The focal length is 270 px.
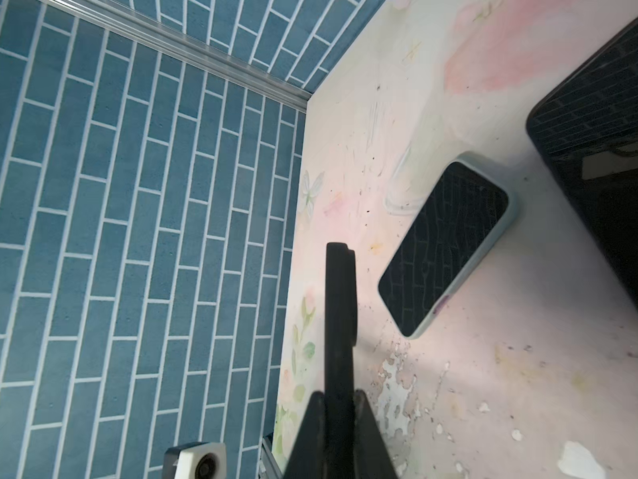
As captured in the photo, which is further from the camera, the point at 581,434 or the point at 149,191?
the point at 149,191

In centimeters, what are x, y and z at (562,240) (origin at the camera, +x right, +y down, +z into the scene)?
(15.2, 0.0, 15.8)

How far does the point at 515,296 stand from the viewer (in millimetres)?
178

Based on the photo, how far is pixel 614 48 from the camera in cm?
14.2

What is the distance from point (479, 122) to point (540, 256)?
0.384 ft

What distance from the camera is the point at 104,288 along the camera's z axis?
1.585 feet

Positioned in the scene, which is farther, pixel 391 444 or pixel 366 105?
pixel 366 105

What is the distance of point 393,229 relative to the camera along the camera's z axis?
0.989 ft

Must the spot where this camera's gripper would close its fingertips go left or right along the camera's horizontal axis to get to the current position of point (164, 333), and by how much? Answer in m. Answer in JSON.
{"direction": "left", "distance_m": 0.291}

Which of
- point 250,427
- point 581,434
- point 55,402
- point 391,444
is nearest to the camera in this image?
point 581,434

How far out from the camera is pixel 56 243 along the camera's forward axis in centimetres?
46.2

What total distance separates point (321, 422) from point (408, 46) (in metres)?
0.379

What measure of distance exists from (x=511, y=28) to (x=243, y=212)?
1.675 ft

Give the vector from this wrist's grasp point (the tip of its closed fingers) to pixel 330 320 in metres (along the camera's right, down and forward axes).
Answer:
(0.000, -0.027, 0.002)

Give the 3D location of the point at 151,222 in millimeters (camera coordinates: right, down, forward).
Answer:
(-308, -28, 522)

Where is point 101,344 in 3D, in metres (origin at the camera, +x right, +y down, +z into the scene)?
(-0.366, 0.167, 0.474)

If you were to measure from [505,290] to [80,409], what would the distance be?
2.065 ft

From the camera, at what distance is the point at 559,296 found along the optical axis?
0.510 feet

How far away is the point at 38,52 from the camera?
478 millimetres

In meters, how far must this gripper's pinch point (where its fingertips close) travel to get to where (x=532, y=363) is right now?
0.152

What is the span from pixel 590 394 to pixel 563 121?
149 mm

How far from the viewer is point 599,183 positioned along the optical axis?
0.455 feet

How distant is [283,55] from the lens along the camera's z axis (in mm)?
569

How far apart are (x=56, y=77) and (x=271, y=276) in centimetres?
48.1

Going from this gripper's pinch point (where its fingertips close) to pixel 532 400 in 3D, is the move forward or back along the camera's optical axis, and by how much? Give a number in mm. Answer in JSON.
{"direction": "forward", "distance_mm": 66}

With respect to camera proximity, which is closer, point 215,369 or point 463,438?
point 463,438

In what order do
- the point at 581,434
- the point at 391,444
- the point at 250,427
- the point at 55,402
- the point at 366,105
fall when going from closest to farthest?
1. the point at 581,434
2. the point at 391,444
3. the point at 366,105
4. the point at 55,402
5. the point at 250,427
